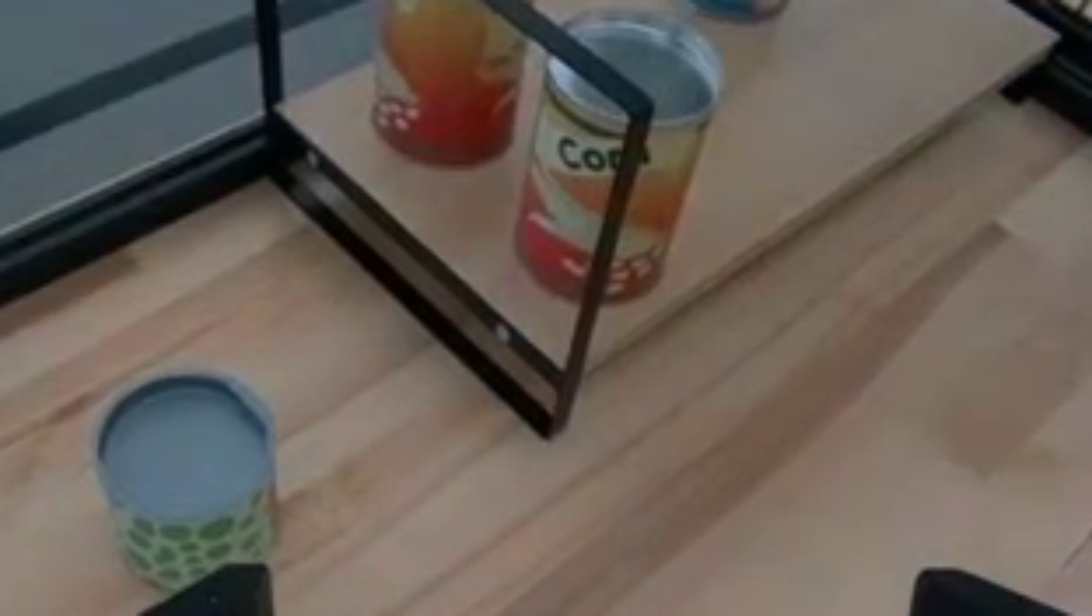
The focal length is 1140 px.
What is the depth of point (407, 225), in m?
0.500
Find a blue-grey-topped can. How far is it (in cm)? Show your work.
Location: (187, 425)
Edge pixels: (108, 499), (273, 454)
Apparent span = √((273 − 108)² + (499 − 454)²) = 171 px
Real span ≈ 5.9 cm
Distance = focal length × real span / apparent span = 1140 × 5.9 / 171 = 39.3 cm
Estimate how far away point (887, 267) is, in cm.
58.6
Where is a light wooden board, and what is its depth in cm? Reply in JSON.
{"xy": [894, 47], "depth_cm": 62.4}
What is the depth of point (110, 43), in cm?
191.1
